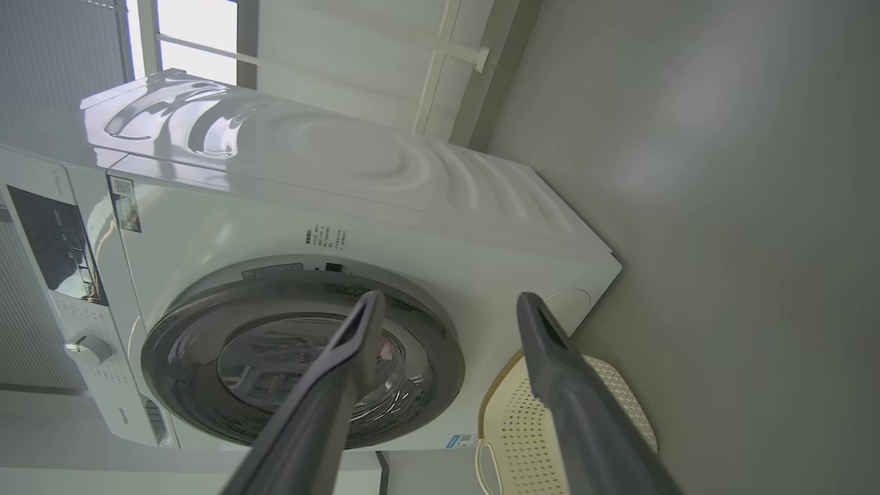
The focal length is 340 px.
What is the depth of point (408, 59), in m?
1.124
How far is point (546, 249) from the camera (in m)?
0.507
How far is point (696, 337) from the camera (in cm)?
45.9
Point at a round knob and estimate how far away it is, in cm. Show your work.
Position in the image: (86, 349)
Edge pixels: (74, 336), (100, 362)
Size in the image = √((100 − 74)² + (362 − 336)²) = 37 px
Real size ≈ 4.7 cm
Depth = focal length × real size ÷ size in the image = 340 × 4.7 ÷ 37 = 43.2 cm
